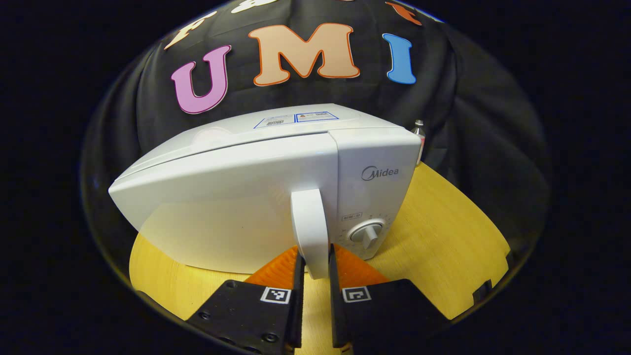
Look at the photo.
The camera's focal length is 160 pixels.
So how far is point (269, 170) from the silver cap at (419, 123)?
My estimate is 0.518 m.
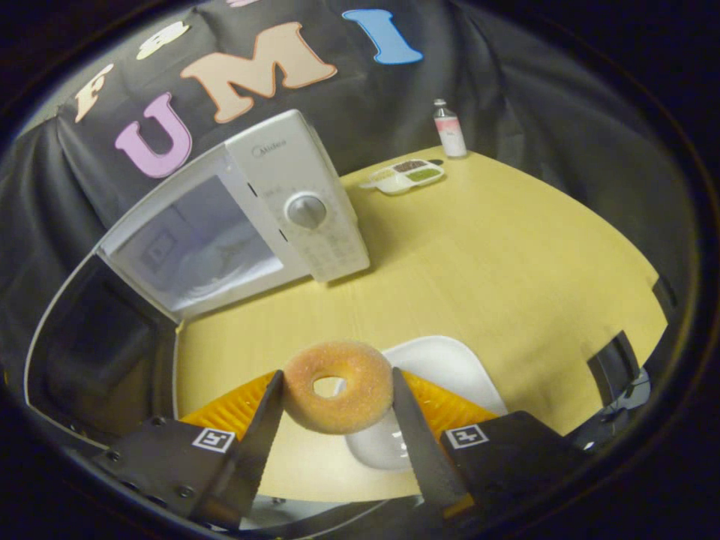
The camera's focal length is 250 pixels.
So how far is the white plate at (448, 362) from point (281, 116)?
My estimate is 0.313 m.
